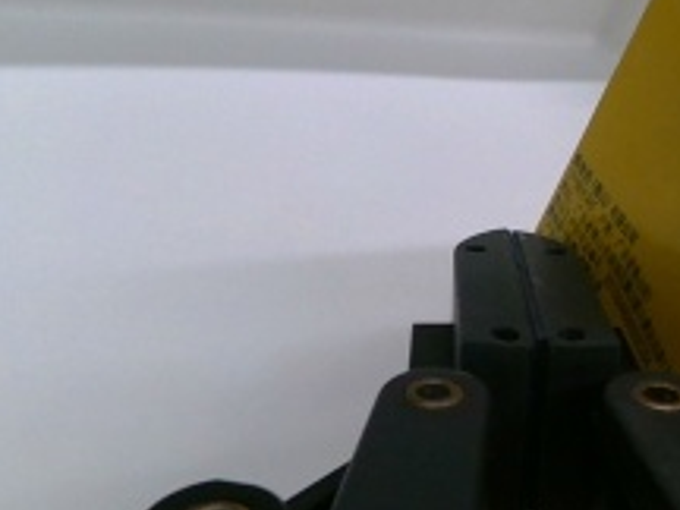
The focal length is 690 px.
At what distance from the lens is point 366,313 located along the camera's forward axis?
16.1 cm

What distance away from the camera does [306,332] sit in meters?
0.156

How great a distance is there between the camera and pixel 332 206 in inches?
7.20

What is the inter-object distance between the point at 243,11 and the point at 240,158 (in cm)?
5.9

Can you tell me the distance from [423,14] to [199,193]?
0.103 metres

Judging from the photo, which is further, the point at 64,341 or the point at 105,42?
the point at 105,42

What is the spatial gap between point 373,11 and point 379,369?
0.427 feet

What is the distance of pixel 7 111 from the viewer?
0.194m

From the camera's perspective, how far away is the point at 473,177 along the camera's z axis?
0.640 ft

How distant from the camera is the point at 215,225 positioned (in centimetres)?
17.5

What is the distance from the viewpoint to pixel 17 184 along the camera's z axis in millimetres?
177

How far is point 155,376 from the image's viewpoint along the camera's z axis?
0.481 ft

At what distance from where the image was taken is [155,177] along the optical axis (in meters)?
0.183

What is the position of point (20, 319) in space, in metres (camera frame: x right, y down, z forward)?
(-0.064, 0.014, 0.153)

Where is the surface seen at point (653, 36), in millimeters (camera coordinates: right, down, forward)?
(39, -27, 80)

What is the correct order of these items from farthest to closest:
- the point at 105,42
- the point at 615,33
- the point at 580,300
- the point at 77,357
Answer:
the point at 615,33, the point at 105,42, the point at 77,357, the point at 580,300

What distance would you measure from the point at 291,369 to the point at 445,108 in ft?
0.345

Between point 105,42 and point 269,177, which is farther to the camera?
point 105,42

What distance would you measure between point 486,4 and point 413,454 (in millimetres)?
203

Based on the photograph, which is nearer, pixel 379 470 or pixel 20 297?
pixel 379 470

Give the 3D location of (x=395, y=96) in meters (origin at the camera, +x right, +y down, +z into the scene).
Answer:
(0.018, -0.049, 0.216)

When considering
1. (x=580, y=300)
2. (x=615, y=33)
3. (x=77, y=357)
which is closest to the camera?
(x=580, y=300)
